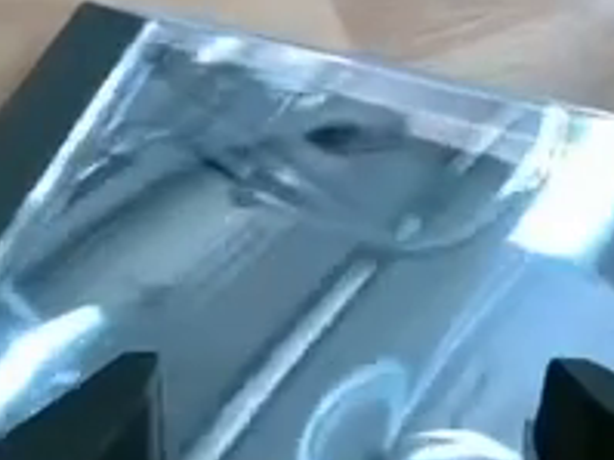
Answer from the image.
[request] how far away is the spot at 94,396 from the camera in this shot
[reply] 9.1cm
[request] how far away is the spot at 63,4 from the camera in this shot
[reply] 16.4cm
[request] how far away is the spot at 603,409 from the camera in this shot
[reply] 9.2cm
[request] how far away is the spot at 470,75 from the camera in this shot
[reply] 25.9cm
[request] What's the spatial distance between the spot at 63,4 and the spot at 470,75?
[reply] 12.5cm
